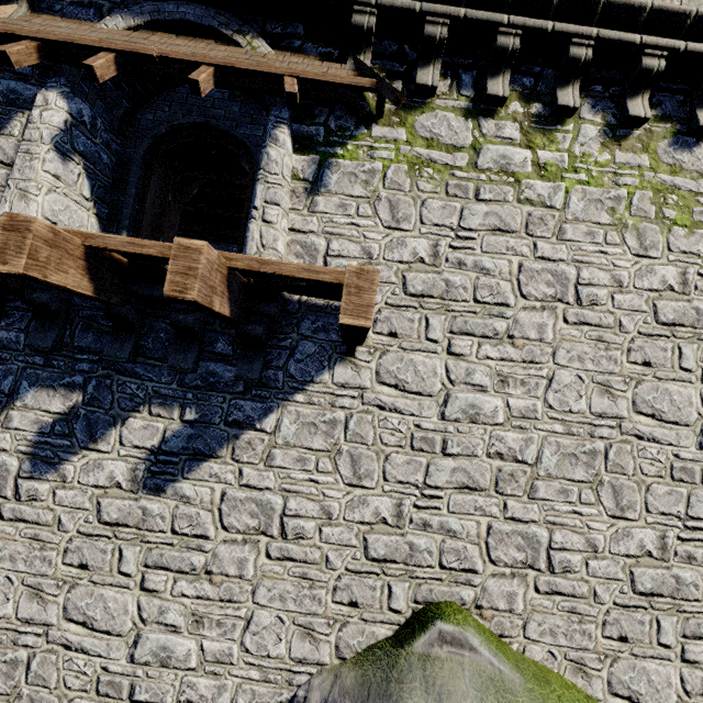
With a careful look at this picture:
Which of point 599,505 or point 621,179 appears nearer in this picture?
point 599,505

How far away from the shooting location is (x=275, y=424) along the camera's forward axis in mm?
4711

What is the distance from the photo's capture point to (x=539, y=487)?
184 inches

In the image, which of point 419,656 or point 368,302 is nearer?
point 368,302

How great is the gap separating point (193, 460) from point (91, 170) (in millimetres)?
4799

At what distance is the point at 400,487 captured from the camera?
15.3ft

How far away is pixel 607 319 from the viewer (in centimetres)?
487

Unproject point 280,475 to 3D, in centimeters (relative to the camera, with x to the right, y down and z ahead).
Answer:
(-94, 164, 466)

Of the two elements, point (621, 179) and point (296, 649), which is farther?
point (621, 179)

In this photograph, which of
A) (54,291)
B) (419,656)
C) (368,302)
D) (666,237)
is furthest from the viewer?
(666,237)

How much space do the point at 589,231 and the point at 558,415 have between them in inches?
104

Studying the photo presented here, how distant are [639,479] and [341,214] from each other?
5418 mm

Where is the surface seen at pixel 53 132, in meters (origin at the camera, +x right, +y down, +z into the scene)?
(-4.10, -3.01, 4.83)

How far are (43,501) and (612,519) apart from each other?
7.50m

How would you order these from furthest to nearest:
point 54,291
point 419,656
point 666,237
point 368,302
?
point 666,237 → point 54,291 → point 419,656 → point 368,302

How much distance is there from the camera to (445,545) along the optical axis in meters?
4.61

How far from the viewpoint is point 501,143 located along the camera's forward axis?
16.6ft

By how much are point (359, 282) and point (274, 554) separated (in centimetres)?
375

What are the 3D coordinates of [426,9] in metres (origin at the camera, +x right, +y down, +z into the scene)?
(1.02, -4.63, 4.75)

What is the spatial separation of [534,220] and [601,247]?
1.01m

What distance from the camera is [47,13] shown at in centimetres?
513

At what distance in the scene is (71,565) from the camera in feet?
14.9

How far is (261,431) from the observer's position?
4703 mm
